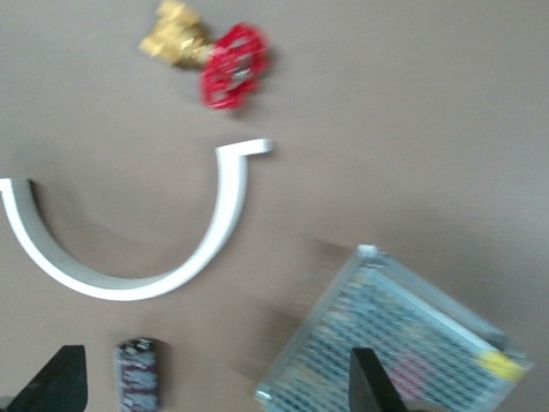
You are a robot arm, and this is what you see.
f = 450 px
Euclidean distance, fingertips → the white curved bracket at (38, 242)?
19.6 centimeters
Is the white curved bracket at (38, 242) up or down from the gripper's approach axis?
up
